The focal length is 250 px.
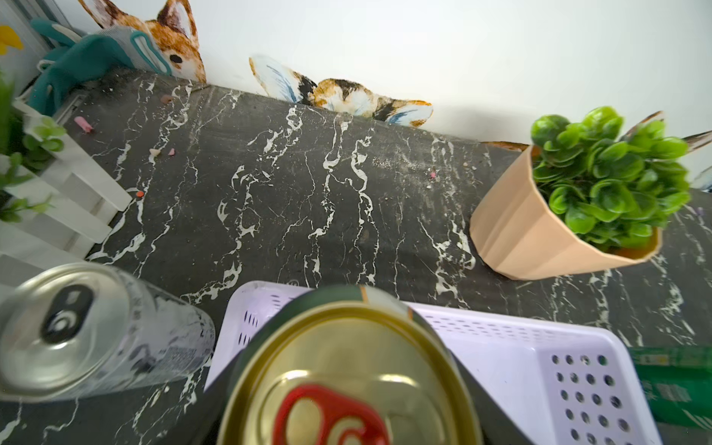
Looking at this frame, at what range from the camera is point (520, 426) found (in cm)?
26.7

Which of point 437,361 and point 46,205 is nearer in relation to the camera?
point 437,361

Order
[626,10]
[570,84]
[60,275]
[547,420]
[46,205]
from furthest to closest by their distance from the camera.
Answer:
[570,84], [626,10], [547,420], [46,205], [60,275]

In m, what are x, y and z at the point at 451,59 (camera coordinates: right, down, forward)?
(0.131, -0.212, 0.354)

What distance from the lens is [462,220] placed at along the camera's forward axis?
1.189 feet

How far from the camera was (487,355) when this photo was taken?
288 mm

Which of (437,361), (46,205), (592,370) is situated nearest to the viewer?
(437,361)

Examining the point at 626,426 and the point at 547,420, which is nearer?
the point at 626,426

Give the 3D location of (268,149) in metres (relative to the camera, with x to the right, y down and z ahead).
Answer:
(-0.123, -0.096, 0.348)

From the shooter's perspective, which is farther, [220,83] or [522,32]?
[220,83]

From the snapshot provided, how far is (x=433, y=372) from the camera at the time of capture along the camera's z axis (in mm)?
68

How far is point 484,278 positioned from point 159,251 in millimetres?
380

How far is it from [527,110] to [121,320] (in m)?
0.53

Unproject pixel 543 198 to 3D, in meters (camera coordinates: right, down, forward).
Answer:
(0.180, -0.022, 0.252)

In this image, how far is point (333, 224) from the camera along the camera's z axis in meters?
0.32

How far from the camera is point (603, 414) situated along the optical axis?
23.6 centimetres

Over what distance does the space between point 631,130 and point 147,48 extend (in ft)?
1.92

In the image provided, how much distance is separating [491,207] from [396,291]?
0.15 metres

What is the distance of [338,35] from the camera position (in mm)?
335

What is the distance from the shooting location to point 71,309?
0.11 metres

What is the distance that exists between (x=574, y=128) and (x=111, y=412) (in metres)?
0.46

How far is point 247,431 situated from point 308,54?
40.6 centimetres

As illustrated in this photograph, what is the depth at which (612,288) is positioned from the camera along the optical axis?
36.5cm
